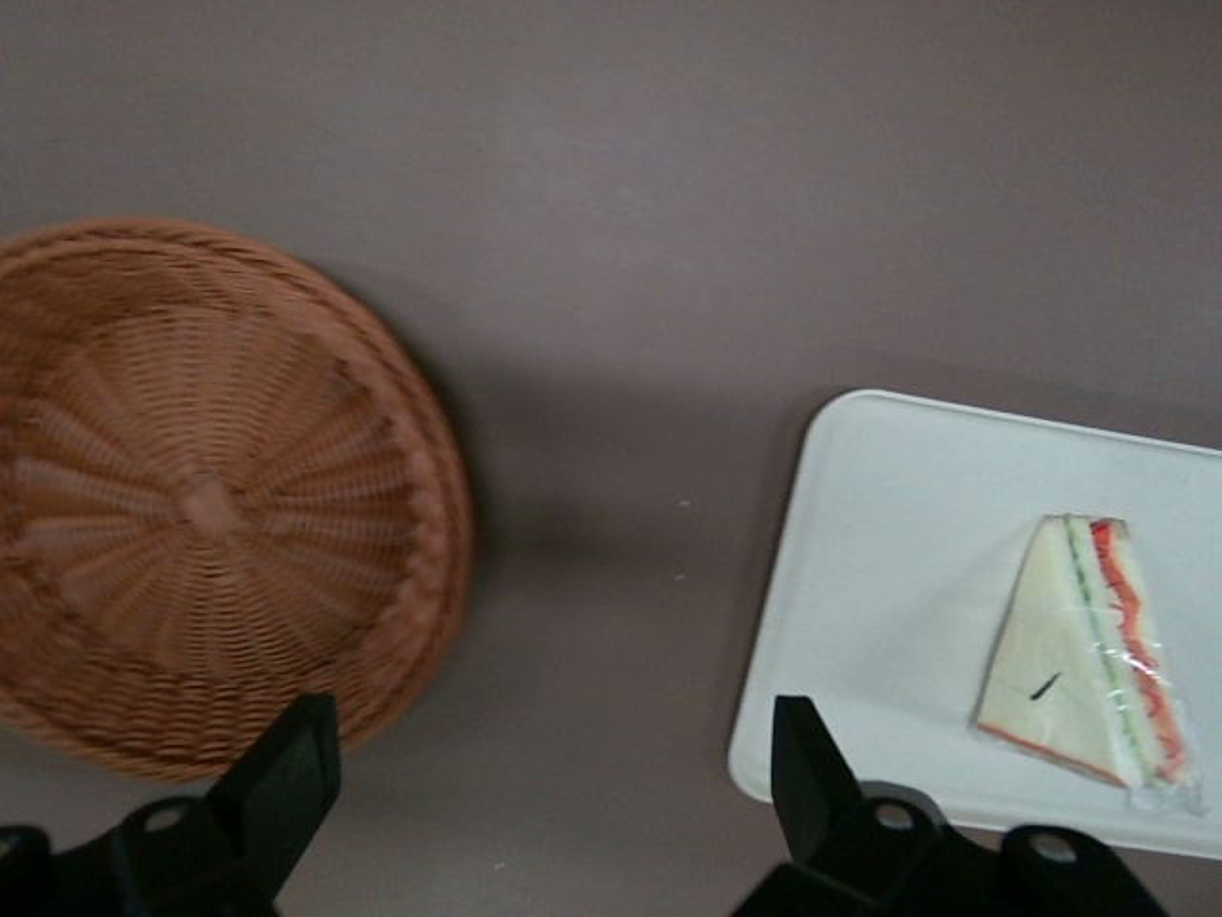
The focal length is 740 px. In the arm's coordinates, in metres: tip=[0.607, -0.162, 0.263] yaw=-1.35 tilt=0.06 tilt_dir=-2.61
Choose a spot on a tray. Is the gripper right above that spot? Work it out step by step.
Tray: pixel (898, 574)
Spot straight below the gripper: (583, 459)
Offset right in the image: about 0.184 m
Offset up in the image: about -0.073 m
Image right, in the arm's axes = (cos(yaw), sin(yaw)) = (cos(-1.35), sin(-1.35)) = (0.219, -0.976)
Image up, in the arm's axes = (-sin(yaw), cos(yaw)) = (0.976, 0.219)
Move = offset right * image right + offset up * image up = 0.184 * (0.219, -0.976) + (-0.073) * (0.976, 0.219) = (-0.031, -0.196) m
New position = tip + move = (0.607, -0.162) + (-0.031, -0.196) = (0.576, -0.358) m
Length of the move = sqrt((-0.031)^2 + (-0.196)^2) = 0.198 m
Lined up (within 0.02 m)? 0.198 >= 0.02, so no
